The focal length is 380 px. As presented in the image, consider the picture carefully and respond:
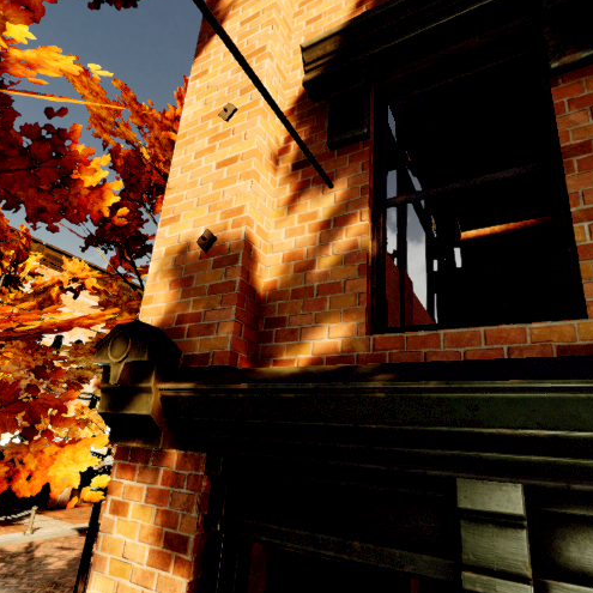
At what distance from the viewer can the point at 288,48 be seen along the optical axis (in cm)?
347

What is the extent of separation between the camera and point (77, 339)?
19662 mm

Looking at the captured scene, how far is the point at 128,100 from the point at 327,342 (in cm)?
672

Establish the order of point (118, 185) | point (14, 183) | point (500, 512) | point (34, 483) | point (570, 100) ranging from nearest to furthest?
point (500, 512), point (34, 483), point (570, 100), point (14, 183), point (118, 185)

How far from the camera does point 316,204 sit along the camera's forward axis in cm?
268

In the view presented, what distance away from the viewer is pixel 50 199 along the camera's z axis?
2611 millimetres

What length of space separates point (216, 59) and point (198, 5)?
251 cm

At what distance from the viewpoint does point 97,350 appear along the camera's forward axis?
8.19ft

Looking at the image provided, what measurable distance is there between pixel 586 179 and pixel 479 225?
16690 millimetres

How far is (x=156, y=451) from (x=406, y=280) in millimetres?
6190

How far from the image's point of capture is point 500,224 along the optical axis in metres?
16.8

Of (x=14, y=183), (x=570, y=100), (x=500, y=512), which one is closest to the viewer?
(x=500, y=512)

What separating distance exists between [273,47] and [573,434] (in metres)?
3.35

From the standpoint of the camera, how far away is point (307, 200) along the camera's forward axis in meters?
2.74

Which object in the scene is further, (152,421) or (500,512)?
(152,421)

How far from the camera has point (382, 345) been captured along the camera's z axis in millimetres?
2073

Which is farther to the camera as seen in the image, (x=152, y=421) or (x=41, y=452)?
(x=152, y=421)

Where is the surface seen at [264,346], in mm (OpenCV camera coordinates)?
(-208, 337, 2474)

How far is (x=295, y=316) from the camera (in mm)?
2434

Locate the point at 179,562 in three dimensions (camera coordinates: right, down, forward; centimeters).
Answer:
(-65, 148, 204)

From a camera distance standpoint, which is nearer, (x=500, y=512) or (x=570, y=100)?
(x=500, y=512)

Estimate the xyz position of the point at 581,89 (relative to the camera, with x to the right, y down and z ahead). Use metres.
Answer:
(1.48, -1.06, 2.05)

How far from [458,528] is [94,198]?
2.84 meters
